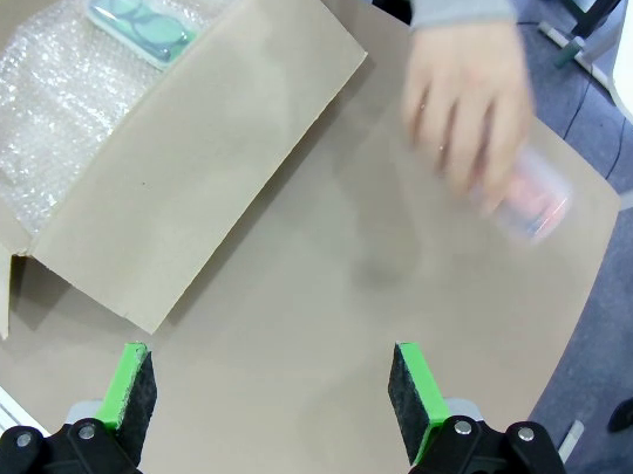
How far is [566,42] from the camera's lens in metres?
1.53

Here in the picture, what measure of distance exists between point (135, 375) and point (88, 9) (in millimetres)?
459

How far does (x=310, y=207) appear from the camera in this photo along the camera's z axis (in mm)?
405

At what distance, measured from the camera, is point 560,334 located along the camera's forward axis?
412 mm

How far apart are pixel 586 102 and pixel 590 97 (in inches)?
1.68

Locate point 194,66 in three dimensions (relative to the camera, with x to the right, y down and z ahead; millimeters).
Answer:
(-100, -142, 321)

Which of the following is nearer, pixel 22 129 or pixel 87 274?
pixel 87 274

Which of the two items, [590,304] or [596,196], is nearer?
[596,196]

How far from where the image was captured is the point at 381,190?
0.42 meters

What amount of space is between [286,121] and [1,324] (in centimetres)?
33.2

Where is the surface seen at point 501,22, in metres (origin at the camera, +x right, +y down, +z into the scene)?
(0.133, -0.154, 0.258)

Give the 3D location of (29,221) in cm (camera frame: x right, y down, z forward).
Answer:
(-29.4, -1.7, 36.7)

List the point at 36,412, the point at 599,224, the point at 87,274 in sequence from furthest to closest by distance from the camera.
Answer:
1. the point at 599,224
2. the point at 36,412
3. the point at 87,274

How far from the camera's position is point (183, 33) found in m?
0.40

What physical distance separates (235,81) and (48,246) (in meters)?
0.21

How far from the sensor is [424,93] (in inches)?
10.84

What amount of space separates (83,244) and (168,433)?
19.7cm

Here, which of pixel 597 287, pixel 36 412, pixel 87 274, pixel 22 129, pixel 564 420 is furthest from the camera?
pixel 597 287

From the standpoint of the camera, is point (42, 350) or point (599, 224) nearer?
point (42, 350)

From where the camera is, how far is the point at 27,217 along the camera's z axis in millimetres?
367

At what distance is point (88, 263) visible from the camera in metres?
0.31

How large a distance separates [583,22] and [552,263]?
1750 mm

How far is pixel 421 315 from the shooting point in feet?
1.31
